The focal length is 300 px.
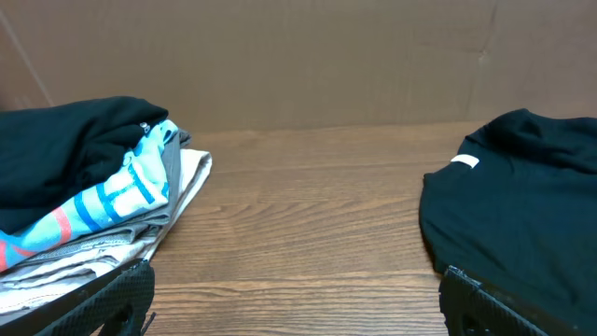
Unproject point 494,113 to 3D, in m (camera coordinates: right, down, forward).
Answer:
(0.401, -0.115, 0.618)

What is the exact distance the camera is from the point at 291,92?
1.892 ft

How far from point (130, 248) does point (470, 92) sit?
626 mm

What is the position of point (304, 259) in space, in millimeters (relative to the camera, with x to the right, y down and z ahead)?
(4, 95, 319)

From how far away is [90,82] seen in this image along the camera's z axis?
1.808 ft

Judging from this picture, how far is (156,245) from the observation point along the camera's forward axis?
1.094 ft

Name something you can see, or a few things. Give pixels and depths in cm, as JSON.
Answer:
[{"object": "wall", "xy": [279, 56], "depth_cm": 53.8}]

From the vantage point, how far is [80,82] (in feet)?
1.806

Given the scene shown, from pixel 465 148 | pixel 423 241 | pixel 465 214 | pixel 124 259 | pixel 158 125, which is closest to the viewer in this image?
pixel 124 259

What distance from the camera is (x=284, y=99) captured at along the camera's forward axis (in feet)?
1.913

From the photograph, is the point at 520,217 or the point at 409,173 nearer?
the point at 520,217

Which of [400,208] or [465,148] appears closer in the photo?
[400,208]

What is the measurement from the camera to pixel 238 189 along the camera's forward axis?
435mm

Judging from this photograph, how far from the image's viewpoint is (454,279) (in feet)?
0.289

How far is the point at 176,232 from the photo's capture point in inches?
14.09

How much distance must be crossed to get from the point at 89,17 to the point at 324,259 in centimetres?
53.5

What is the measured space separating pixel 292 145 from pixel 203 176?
0.174 m

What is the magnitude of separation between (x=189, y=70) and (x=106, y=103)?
21.6 cm
